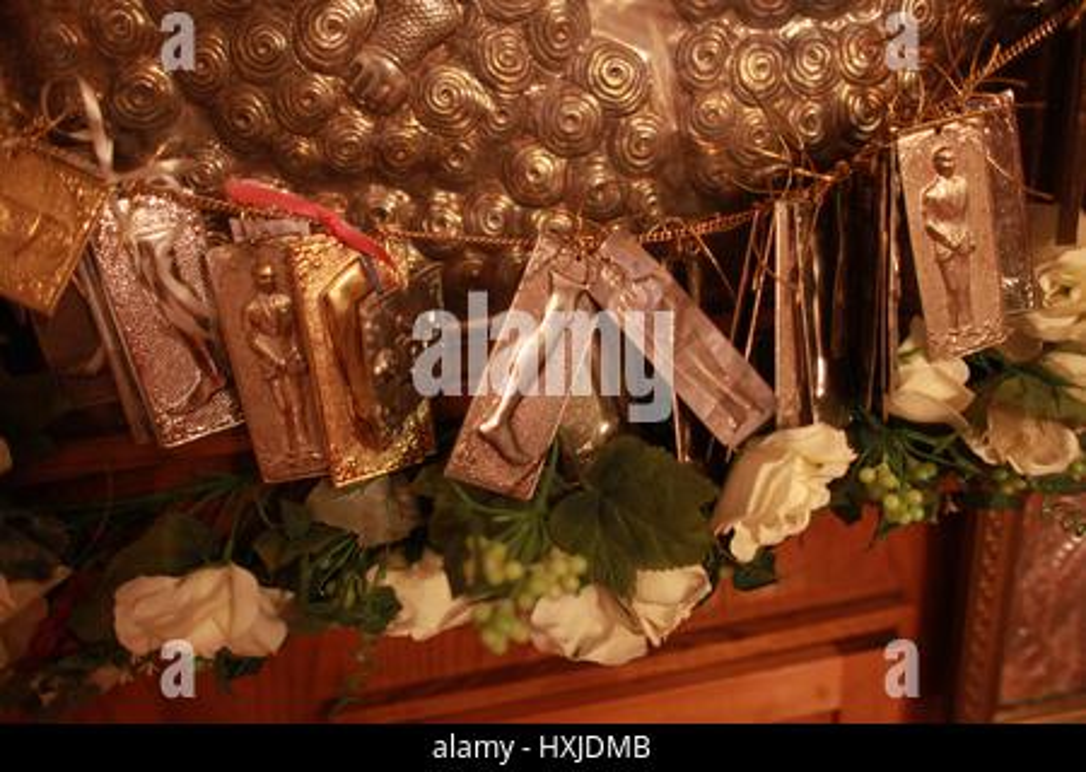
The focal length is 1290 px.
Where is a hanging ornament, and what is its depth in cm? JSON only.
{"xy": [527, 375], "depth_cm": 41.6}
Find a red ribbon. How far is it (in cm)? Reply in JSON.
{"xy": [312, 213], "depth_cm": 40.1}
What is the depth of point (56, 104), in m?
0.40
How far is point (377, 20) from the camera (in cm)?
40.1
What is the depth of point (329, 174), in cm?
41.6
